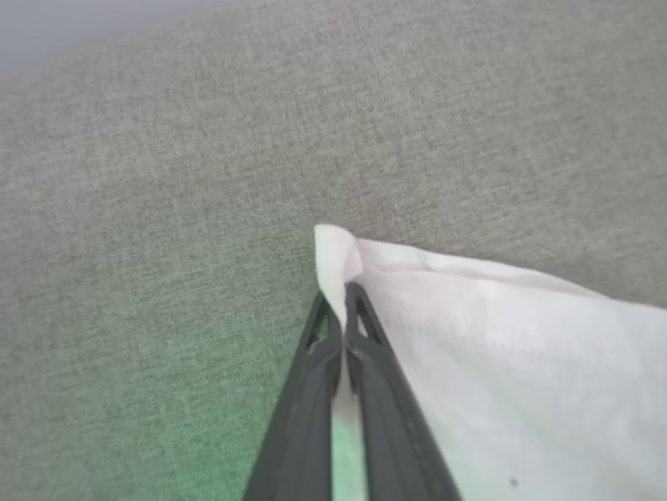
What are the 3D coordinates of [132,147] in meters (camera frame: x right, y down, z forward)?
(-0.069, -0.035, 0.116)

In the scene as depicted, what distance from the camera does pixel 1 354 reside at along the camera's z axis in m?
0.109

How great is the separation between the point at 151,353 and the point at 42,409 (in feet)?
0.130

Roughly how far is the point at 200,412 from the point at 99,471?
37 millimetres

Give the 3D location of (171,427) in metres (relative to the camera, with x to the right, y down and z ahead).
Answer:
(-0.051, 0.056, 0.108)

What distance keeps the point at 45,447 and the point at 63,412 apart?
13 millimetres

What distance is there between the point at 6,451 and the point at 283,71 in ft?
0.513

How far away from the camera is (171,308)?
111 mm

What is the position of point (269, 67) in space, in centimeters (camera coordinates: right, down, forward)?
(-2.3, -6.6, 12.1)

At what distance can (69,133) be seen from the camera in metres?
0.116

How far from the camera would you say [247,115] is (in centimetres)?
11.8

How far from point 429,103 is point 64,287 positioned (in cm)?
13.9

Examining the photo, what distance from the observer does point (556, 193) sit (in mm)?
120

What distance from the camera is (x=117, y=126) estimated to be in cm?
11.7

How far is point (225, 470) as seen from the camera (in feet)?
0.354

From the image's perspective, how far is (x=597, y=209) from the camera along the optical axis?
0.393 feet

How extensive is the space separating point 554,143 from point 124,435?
0.584 ft

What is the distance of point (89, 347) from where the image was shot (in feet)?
0.359
